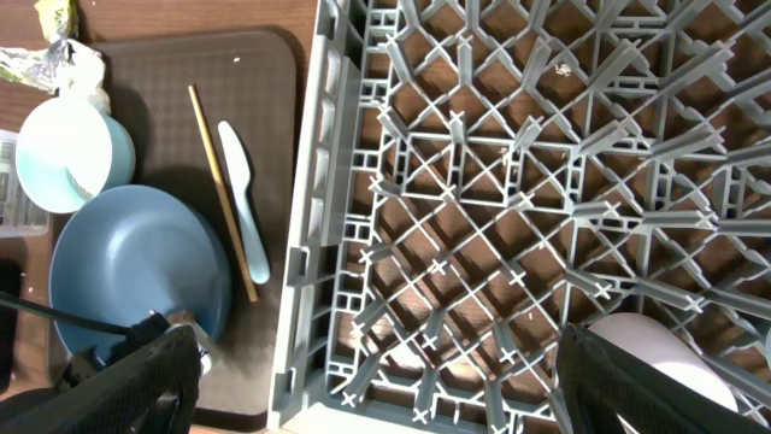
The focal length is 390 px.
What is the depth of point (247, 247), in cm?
40.1
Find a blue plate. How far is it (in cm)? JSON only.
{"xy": [137, 263], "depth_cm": 43.0}
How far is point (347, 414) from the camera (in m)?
0.368
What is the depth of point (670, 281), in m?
0.316
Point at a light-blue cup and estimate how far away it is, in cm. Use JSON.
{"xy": [76, 158], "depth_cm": 44.0}
